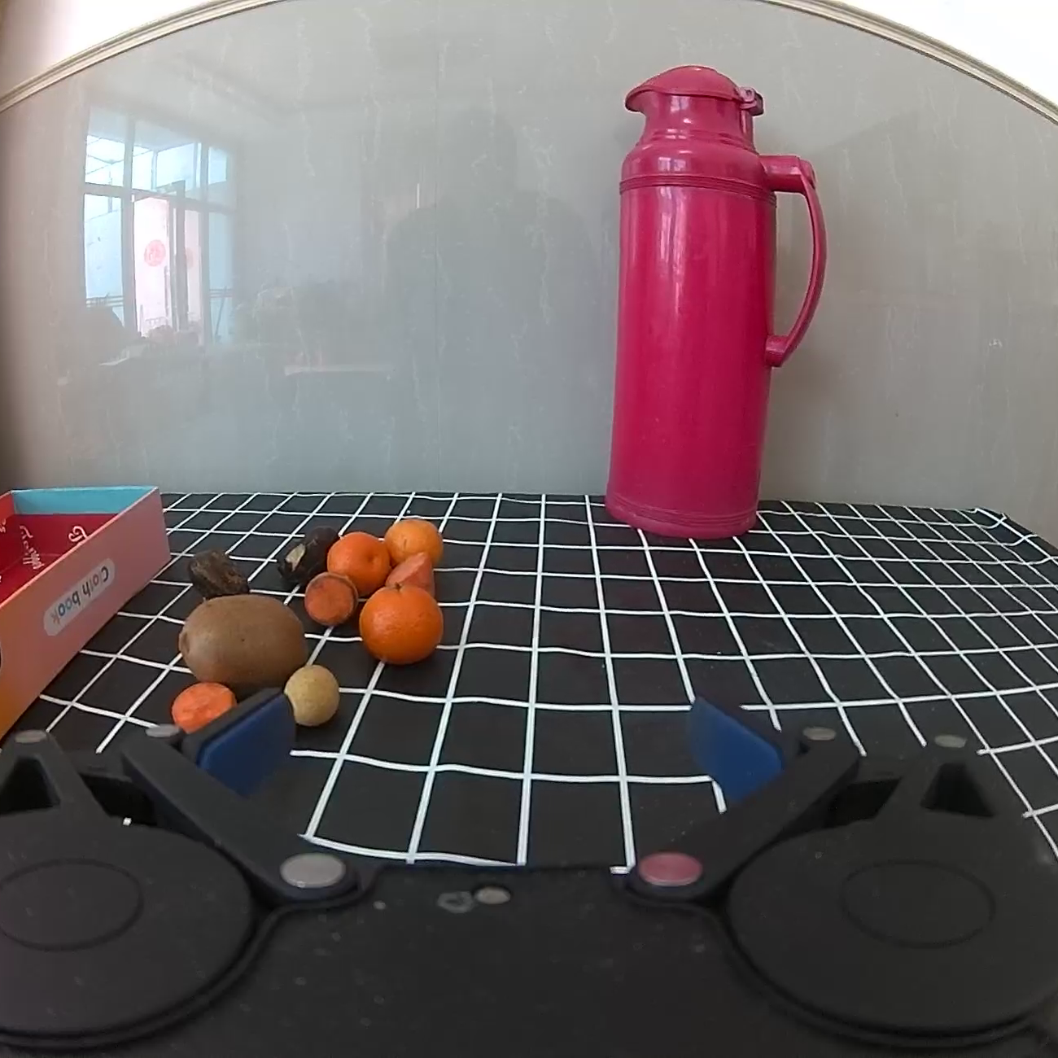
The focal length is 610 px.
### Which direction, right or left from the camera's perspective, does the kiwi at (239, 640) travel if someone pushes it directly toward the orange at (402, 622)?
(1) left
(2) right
(2) right

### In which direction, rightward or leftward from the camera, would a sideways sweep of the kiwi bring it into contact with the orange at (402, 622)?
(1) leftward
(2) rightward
(2) rightward

